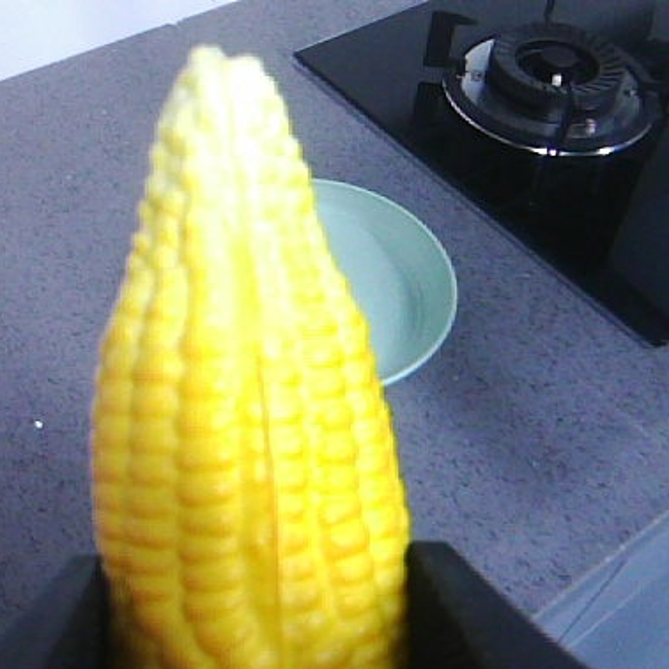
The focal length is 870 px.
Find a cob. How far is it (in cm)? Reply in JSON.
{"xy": [248, 407], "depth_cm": 9.9}
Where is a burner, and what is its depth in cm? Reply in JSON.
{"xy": [556, 75], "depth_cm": 72.4}
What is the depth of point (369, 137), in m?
0.72
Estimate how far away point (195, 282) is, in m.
0.10
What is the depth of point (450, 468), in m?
0.53
